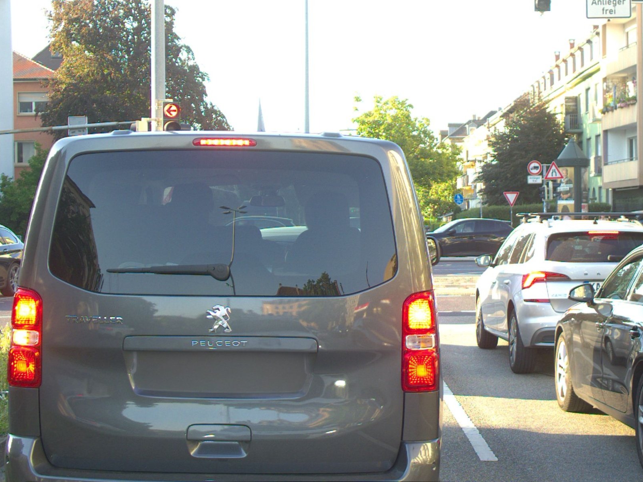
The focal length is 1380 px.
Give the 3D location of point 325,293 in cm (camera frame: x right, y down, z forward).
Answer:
(2, 21, 554)

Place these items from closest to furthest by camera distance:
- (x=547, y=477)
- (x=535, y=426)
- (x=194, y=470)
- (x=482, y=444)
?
(x=194, y=470) → (x=547, y=477) → (x=482, y=444) → (x=535, y=426)

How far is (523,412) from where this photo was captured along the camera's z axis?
11044 millimetres

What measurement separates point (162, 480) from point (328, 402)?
734 millimetres

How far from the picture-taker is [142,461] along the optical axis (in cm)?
549

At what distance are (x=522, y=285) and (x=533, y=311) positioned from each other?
824mm

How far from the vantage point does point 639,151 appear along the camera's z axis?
7305 centimetres

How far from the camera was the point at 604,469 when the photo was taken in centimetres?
861

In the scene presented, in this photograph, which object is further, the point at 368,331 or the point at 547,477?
the point at 547,477

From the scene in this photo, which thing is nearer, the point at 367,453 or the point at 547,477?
the point at 367,453

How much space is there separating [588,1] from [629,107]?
162 feet

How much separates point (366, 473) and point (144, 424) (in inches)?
35.7

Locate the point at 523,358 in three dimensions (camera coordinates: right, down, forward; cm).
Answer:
(203, 118, 1385)

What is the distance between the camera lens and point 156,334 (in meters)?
5.50

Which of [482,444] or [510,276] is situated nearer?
[482,444]

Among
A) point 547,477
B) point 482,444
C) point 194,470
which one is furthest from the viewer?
point 482,444

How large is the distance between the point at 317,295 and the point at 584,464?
3.99 meters

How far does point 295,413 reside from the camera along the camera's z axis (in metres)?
5.54

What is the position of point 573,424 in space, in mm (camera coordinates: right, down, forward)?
(1924, 1397, 10514)

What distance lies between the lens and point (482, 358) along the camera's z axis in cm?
1540

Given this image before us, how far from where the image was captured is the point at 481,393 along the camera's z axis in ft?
40.0

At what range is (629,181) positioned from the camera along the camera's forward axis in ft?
231

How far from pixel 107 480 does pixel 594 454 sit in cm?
453
